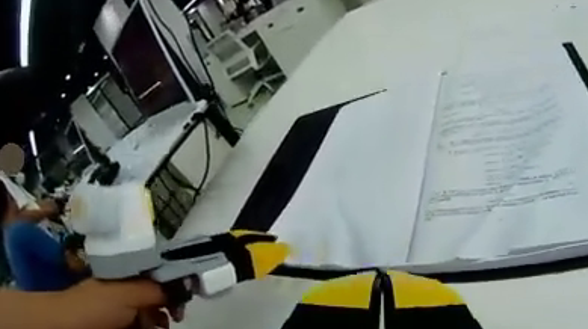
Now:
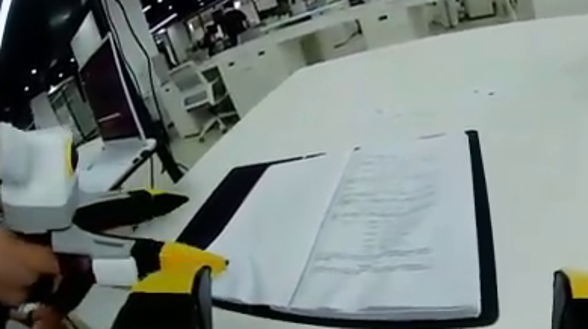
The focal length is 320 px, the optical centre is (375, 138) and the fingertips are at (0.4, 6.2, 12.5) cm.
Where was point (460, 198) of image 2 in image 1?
[584, 110]
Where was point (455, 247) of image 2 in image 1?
out of view
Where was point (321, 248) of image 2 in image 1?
[433, 187]
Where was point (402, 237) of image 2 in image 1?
[532, 161]
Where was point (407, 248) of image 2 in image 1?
[541, 172]
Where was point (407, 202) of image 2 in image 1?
[526, 121]
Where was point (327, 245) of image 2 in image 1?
[440, 183]
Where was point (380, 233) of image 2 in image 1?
[503, 160]
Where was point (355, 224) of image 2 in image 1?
[470, 153]
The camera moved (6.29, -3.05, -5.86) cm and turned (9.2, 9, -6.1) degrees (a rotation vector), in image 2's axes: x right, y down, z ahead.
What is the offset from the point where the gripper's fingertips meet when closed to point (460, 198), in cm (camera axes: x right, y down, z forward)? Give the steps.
Match in image 1: (584, 110)
Lens distortion: too large to triangulate
Depth ≈ 35.2 cm
Right of the camera ≈ 9.7 cm
Down from the camera ≈ 6.9 cm
Offset = (right, down, depth) − fingertips = (9.7, 6.9, 35.2) − (0.4, 6.2, 12.5) = (9.3, 0.7, 22.7) cm
Between the fingers? no
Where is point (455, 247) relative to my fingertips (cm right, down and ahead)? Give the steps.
Match in image 1: out of view, so can't triangulate
Depth ≈ 29.2 cm
Right of the camera ≈ 7.8 cm
Down from the camera ≈ 10.6 cm
Offset = (right, down, depth) − fingertips = (7.8, 10.6, 29.2) − (0.4, 6.2, 12.5) = (7.4, 4.4, 16.7) cm
Between the fingers? no
